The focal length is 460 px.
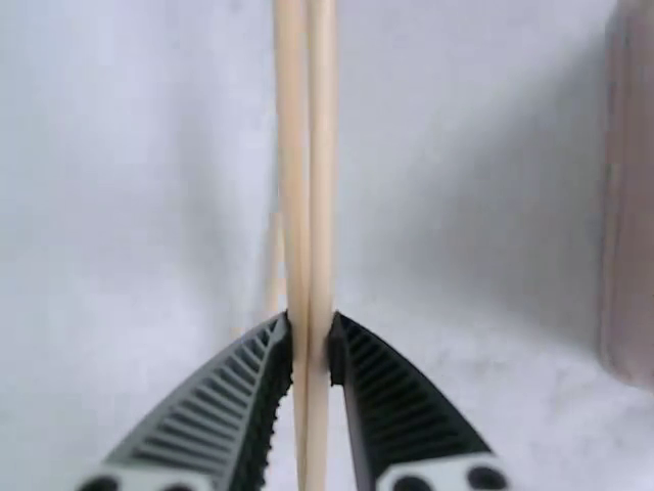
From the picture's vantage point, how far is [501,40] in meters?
0.161

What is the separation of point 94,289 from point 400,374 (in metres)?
0.140

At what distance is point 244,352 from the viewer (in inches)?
4.46

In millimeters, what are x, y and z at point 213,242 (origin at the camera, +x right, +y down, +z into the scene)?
(-42, 0, 185)

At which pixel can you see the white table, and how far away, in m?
(124,153), 0.177 m

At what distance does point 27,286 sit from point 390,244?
0.149 meters

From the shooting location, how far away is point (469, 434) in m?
0.088

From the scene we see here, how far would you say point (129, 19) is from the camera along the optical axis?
16.4 cm

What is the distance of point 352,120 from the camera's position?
17.0 centimetres

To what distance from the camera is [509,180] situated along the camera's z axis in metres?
0.173

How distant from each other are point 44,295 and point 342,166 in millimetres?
133

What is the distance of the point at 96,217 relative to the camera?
0.603 feet

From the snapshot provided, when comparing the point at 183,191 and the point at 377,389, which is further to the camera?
the point at 183,191

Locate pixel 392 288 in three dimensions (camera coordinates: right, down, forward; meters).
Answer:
(0.030, 0.019, 0.185)

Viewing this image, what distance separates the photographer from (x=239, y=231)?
18.3 centimetres

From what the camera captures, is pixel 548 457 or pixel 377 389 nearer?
pixel 377 389

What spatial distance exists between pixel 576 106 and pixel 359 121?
0.077 m

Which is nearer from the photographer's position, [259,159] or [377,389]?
[377,389]
